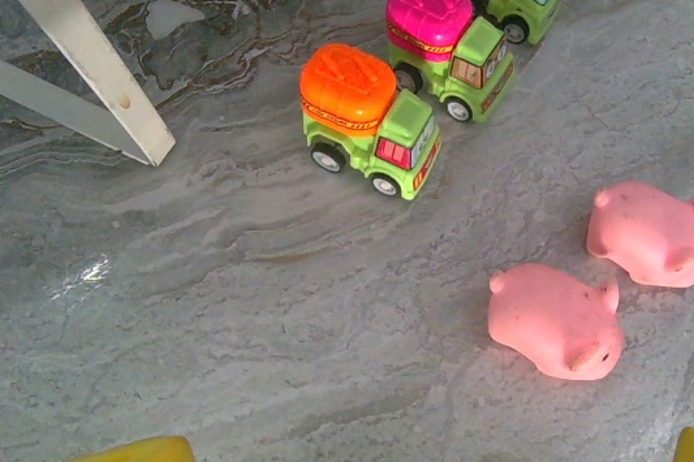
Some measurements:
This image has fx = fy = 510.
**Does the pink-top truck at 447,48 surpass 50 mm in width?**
no

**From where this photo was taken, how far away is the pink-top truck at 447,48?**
180 mm

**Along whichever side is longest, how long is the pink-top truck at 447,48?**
53 mm

